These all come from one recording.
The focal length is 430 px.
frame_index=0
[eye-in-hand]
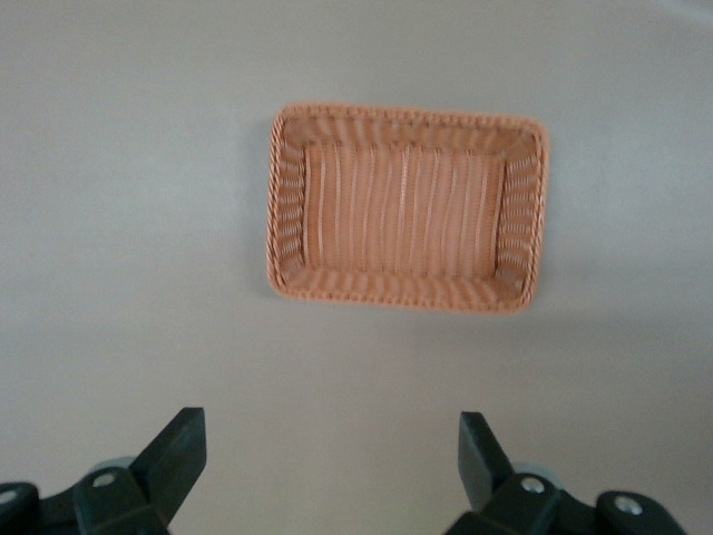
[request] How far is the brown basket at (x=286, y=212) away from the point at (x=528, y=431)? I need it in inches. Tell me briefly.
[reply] About 18.6 inches apart.
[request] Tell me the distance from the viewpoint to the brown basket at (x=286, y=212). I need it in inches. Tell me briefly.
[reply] The brown basket at (x=286, y=212) sits about 22.3 inches away.
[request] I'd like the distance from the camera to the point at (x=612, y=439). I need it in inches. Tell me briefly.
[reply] Estimated at 24.9 inches.
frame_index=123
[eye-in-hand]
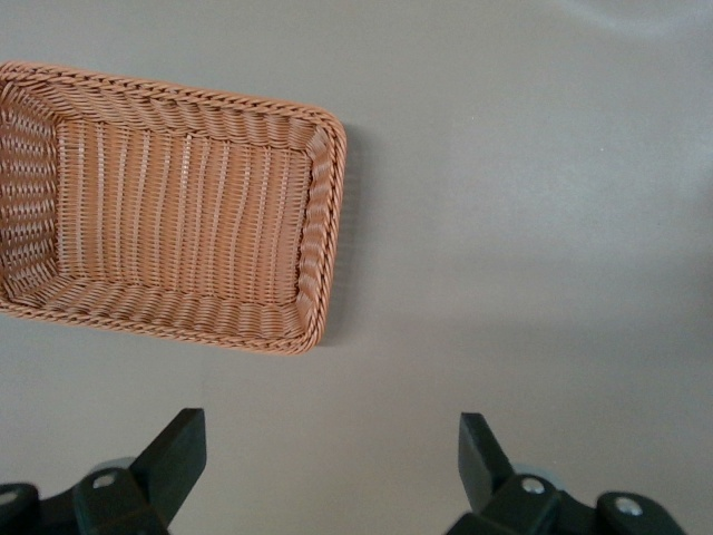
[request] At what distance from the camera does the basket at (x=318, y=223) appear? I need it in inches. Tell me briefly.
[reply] I'd estimate 17.4 inches.
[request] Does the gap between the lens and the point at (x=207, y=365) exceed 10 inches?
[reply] Yes.
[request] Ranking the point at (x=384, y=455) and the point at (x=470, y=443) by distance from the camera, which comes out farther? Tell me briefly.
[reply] The point at (x=384, y=455).
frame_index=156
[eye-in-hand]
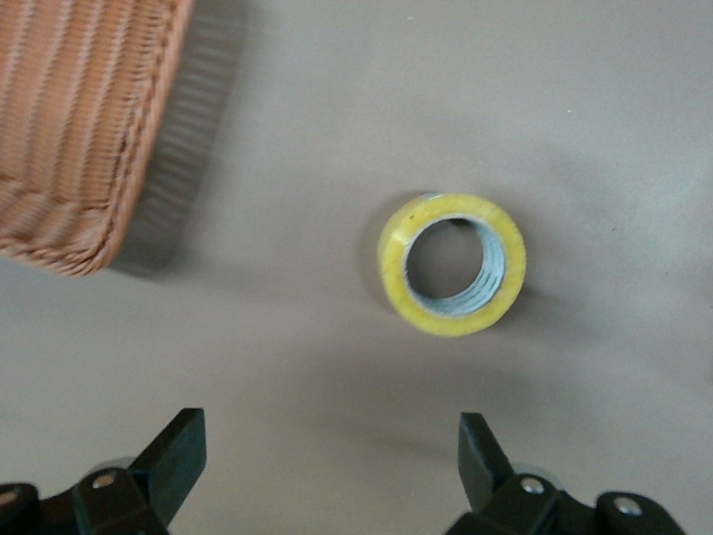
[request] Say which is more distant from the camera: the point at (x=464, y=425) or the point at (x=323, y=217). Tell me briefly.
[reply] That's the point at (x=323, y=217).
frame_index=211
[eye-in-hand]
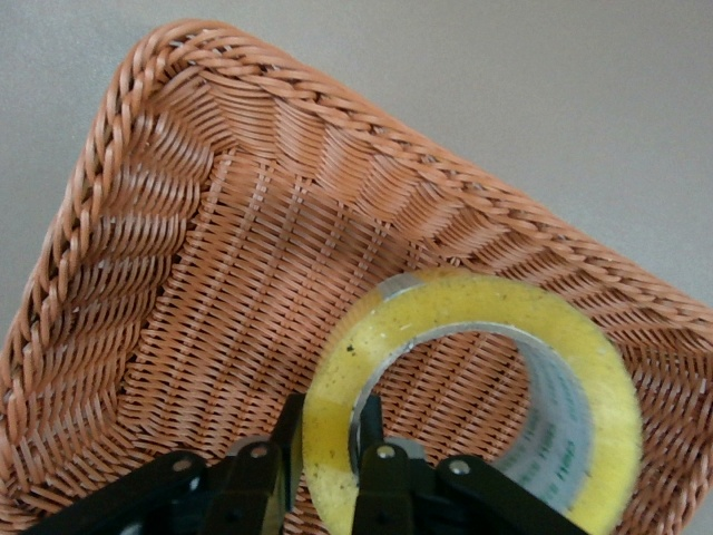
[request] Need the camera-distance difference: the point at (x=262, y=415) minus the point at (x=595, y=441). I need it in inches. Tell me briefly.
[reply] by 4.6 inches
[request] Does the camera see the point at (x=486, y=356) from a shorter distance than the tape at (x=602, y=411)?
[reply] No.
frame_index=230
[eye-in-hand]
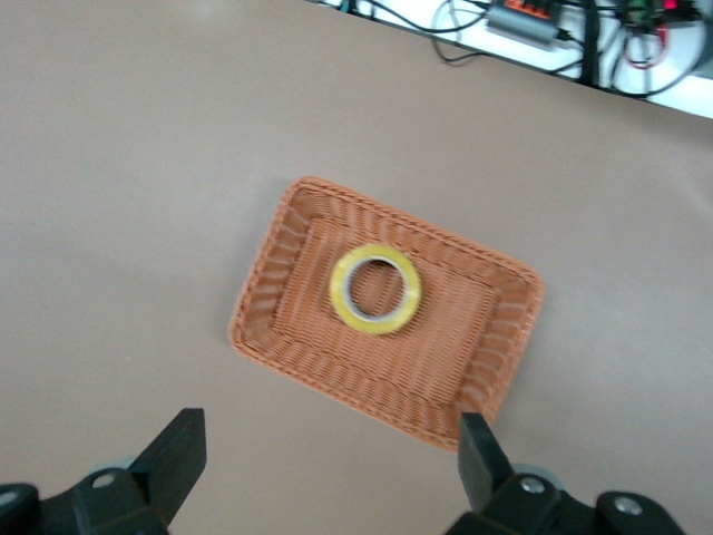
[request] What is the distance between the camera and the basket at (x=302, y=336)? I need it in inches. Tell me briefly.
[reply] Its depth is about 23.6 inches.
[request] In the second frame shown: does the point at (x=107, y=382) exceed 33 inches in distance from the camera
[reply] No.
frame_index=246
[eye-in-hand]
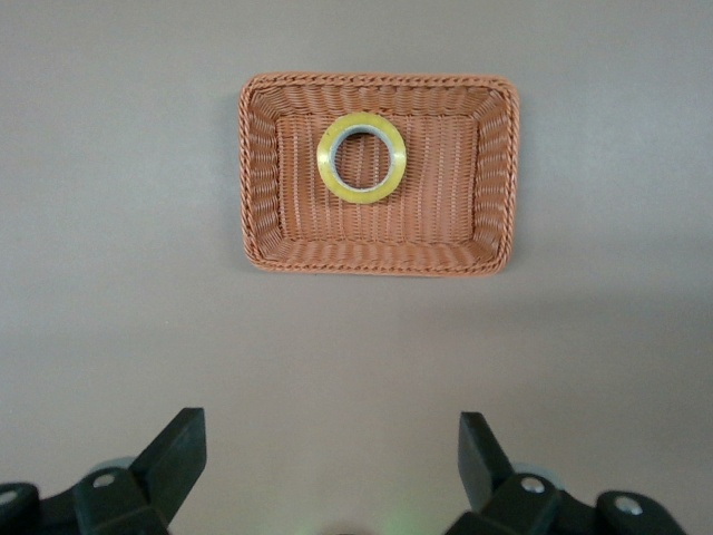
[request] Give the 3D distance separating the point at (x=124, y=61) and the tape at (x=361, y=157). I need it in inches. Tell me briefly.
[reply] 13.8 inches
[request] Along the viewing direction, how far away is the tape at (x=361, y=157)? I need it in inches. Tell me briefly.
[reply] 23.4 inches.
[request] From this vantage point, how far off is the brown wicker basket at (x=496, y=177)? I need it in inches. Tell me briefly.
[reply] The camera is 21.8 inches from the brown wicker basket at (x=496, y=177).
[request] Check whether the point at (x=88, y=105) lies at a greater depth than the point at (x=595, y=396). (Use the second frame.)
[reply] No.
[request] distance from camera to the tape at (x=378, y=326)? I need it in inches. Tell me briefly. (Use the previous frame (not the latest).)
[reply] About 22.1 inches.
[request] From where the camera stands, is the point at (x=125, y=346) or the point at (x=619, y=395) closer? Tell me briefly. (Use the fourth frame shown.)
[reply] The point at (x=619, y=395) is closer.
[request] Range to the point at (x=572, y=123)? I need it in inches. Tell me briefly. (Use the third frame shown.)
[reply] The camera is 14.0 inches from the point at (x=572, y=123).
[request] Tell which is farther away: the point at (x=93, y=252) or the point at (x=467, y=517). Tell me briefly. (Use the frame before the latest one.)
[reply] The point at (x=93, y=252) is the farther one.
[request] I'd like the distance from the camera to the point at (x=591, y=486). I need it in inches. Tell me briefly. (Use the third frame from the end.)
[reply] Somewhere near 5.7 inches.
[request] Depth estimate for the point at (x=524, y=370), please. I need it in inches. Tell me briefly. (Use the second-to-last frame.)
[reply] Its depth is about 22.8 inches.
